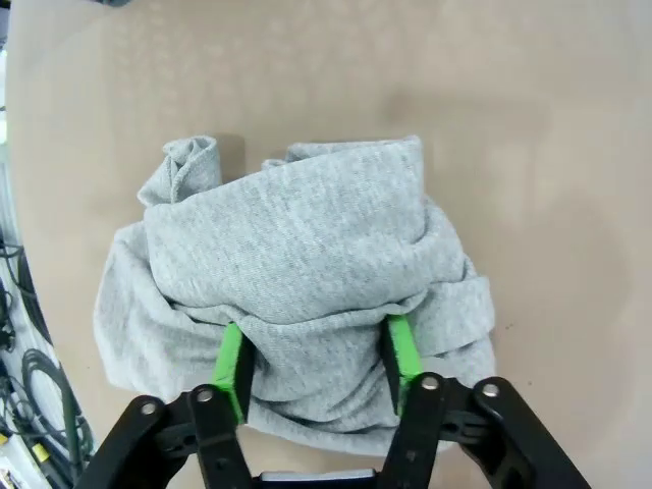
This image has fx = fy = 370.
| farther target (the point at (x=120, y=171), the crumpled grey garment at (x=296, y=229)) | the point at (x=120, y=171) |
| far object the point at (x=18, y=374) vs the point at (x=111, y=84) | the point at (x=18, y=374) |
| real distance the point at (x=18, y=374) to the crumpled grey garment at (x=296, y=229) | 84 centimetres |
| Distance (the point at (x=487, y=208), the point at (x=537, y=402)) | 11 centimetres |
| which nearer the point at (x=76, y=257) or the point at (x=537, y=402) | the point at (x=537, y=402) |
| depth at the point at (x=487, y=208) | 16 centimetres |
